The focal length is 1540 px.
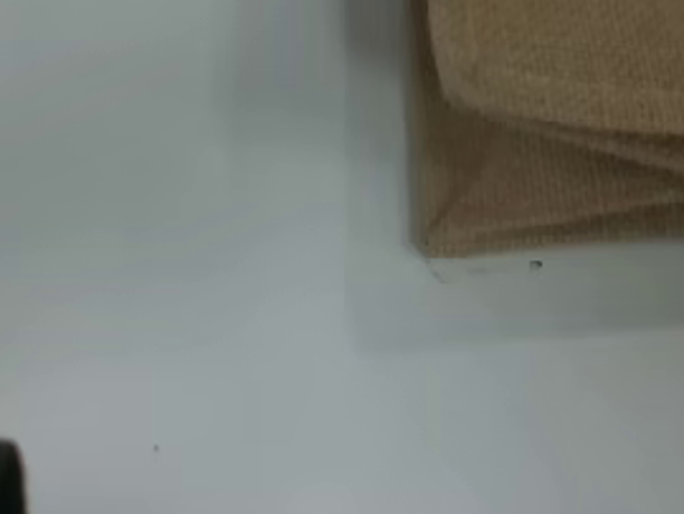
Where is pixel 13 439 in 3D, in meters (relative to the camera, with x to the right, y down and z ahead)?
(-0.080, 0.044, 0.382)

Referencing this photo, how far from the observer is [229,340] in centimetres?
39.6

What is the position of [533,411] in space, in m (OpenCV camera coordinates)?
(0.048, 0.038, 0.389)

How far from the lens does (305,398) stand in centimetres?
38.9

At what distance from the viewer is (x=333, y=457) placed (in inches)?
15.04

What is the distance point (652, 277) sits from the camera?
0.407 meters

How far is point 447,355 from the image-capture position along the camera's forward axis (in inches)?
15.56

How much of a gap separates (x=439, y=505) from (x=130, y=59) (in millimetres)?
155

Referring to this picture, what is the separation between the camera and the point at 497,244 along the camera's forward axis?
409 millimetres

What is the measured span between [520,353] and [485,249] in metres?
0.030

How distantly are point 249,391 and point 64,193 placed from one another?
7.6 centimetres

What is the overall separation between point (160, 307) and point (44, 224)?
0.133 ft

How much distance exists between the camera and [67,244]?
16.05 inches

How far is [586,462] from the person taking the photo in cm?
38.3

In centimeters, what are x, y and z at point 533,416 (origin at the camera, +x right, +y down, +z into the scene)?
(4.8, 4.0, 38.8)

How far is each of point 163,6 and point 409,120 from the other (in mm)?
81

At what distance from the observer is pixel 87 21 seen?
0.442m

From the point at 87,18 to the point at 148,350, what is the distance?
0.351 ft
